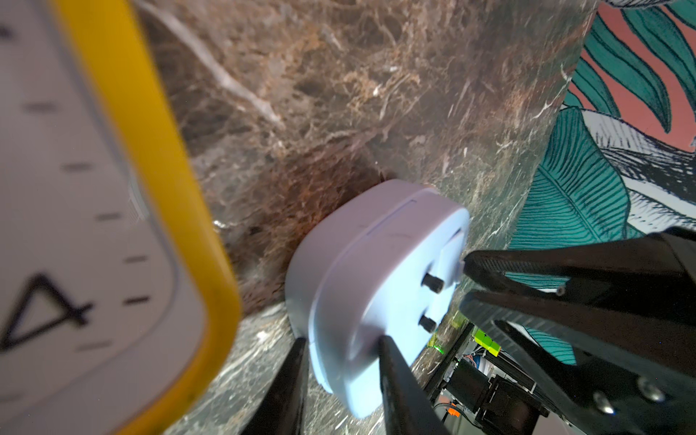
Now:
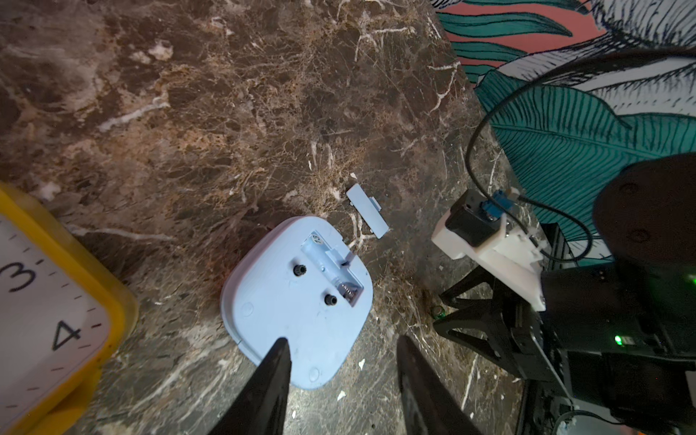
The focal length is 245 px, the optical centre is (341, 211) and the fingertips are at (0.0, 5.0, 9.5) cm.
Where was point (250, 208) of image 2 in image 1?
[380, 134]
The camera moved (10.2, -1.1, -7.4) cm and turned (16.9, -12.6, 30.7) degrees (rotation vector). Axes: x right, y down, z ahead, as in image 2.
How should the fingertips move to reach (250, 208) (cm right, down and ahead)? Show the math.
In image 1: (380, 134)
Lens distortion: small
Without the rotation = (380, 134) rotated by (-16.9, 12.6, -30.7) degrees = (405, 181)
Parallax in x = 405 − 250 = 155 px
Pixels from centre = 405 − 341 = 64 px
Depth = (focal length × move right − pixels from centre × move ahead) ÷ parallax = (245 × 10.2 − 64 × (-7.4)) ÷ 155 = (2499 − (-473.6)) ÷ 155 = 2972.6 ÷ 155 = 19.2 cm
Right of the camera = (x − centre x) × depth ÷ focal length = (250 − 341) × 19.2 ÷ 245 = -7.1 cm
Down from the camera = (y − centre y) × depth ÷ focal length = (208 − 211) × 19.2 ÷ 245 = -0.2 cm
From the fingertips = (right, down, depth) − fingertips = (-7.1, -0.2, 19.2) − (0.0, 5.0, 9.5) = (-7.1, -5.2, 9.7) cm
Would the fingertips close on that exact spot? no
